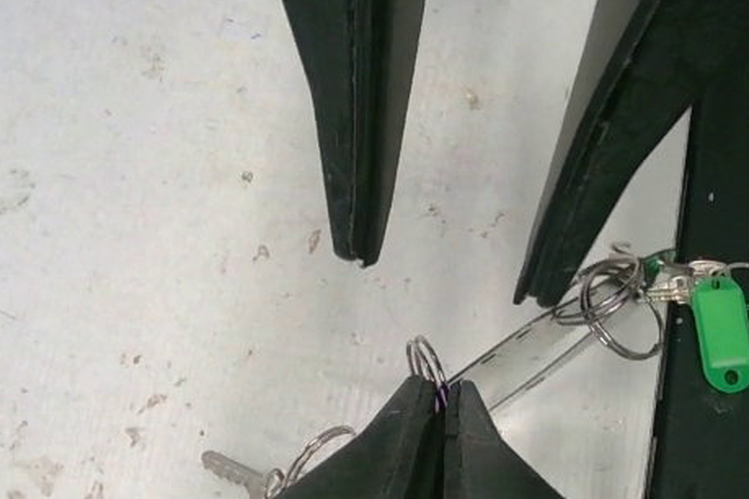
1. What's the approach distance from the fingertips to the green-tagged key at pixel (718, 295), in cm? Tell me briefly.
Still 11.3 centimeters.
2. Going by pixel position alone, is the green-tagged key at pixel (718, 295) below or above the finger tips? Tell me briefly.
In the 2D image, the green-tagged key at pixel (718, 295) is above the finger tips.
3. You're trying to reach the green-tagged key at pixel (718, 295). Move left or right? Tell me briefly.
Going by the photo, right.
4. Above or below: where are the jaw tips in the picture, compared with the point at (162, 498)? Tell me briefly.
In the picture, the jaw tips are above the point at (162, 498).
